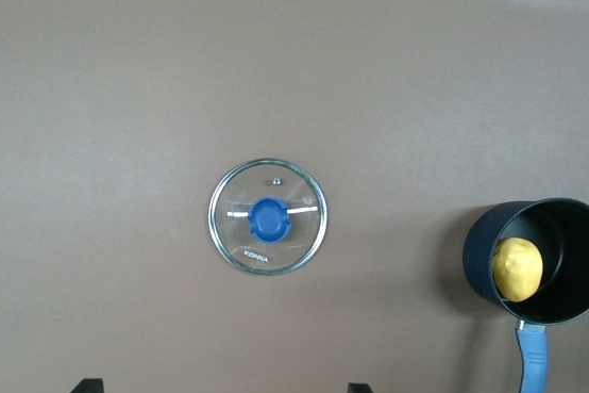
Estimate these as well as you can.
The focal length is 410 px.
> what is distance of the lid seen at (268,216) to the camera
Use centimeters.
About 55.4 cm.
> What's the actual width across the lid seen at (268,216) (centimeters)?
17.4 cm wide.
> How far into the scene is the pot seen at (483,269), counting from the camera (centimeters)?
Its depth is about 55.6 cm.
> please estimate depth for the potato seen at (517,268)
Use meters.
It's roughly 0.555 m from the lens.
